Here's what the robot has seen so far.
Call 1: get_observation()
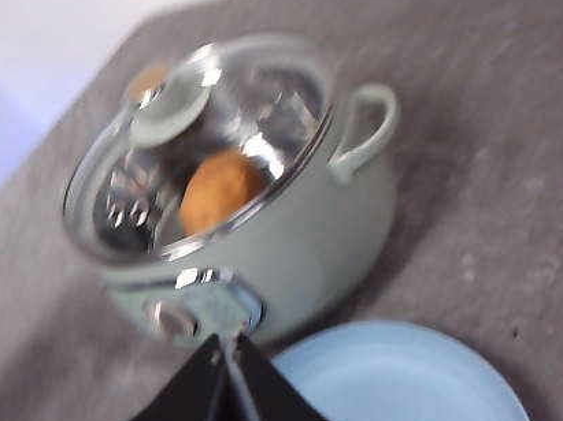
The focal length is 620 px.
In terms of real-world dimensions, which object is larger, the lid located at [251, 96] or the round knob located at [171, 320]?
The lid
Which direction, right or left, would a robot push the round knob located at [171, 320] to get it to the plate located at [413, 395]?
Right
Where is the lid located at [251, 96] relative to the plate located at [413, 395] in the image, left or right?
Left
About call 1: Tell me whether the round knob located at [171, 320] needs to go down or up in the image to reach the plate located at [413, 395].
Down
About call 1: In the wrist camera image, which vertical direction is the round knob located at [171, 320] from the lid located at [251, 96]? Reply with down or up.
Down
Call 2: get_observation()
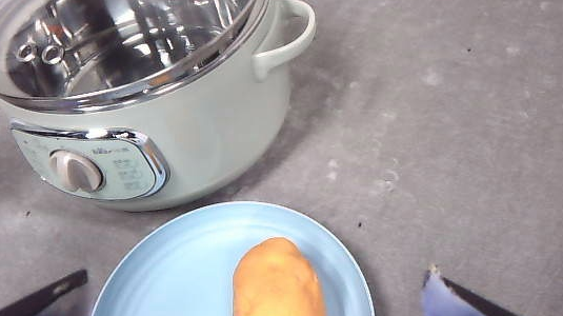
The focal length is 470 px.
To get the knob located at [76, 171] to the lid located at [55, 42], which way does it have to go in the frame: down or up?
Up
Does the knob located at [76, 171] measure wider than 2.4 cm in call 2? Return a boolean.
True
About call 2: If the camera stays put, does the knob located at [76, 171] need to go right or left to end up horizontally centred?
Right
